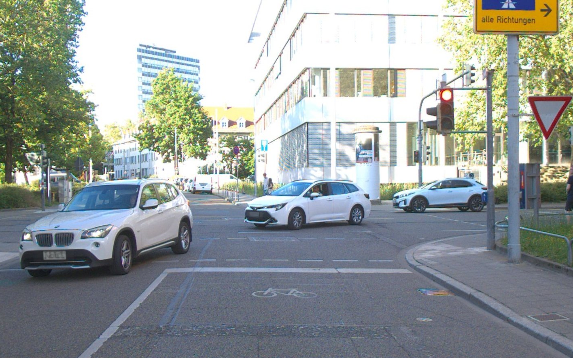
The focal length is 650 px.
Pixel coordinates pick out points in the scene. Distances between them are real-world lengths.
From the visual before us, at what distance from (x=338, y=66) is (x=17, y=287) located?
1536 inches

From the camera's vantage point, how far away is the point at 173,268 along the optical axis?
11297 mm

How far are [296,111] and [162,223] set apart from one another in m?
39.7

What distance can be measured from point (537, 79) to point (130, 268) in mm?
36363

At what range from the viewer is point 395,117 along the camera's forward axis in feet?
157

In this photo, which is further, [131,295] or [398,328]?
[131,295]

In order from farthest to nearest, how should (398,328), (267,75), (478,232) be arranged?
(267,75), (478,232), (398,328)

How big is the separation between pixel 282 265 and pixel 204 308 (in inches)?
157

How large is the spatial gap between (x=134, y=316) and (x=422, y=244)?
9247 mm

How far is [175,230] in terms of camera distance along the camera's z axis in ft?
42.8

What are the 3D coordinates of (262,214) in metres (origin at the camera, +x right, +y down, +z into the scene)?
(-0.71, 1.00, 19.59)

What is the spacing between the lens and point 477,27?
10.8m

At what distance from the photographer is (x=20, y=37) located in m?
34.1

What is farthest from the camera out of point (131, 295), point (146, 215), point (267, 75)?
point (267, 75)

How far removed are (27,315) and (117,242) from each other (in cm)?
297

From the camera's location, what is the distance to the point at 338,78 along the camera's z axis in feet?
156

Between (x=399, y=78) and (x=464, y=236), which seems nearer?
(x=464, y=236)

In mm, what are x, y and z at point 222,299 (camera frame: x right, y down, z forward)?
(-826, 1487, 8481)

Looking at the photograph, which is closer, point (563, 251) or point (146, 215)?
point (563, 251)

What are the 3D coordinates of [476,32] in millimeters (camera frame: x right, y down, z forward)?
(3164, -2331, 10846)

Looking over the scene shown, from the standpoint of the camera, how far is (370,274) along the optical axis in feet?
35.9

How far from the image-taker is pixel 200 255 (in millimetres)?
13357

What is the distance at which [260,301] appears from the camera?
8.36 meters
